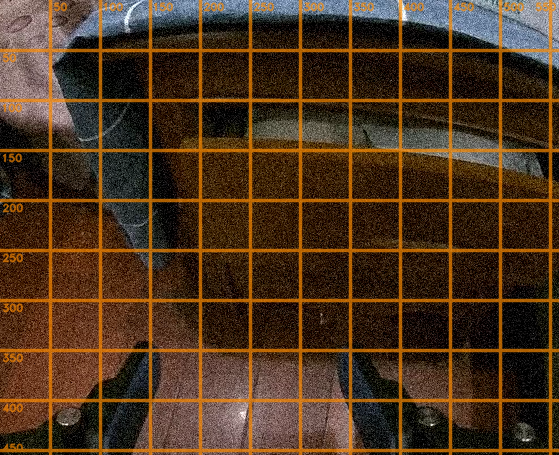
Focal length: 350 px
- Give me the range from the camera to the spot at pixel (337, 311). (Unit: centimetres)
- 53.6 centimeters
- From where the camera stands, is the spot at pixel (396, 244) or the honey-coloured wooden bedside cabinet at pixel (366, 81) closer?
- The honey-coloured wooden bedside cabinet at pixel (366, 81)
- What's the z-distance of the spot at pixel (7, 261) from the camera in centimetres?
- 59.7 centimeters
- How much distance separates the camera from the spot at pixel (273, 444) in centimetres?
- 43.1 centimeters
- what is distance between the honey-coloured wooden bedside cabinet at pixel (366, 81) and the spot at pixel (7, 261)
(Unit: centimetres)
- 77.8 centimeters
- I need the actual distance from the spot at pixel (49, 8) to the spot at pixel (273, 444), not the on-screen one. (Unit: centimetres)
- 76.9 centimeters
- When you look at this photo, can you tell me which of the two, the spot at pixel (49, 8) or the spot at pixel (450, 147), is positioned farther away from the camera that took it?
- The spot at pixel (49, 8)
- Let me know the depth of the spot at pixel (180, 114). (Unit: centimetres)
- 23.9 centimeters
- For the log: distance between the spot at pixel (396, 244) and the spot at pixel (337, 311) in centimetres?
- 28.3 centimeters
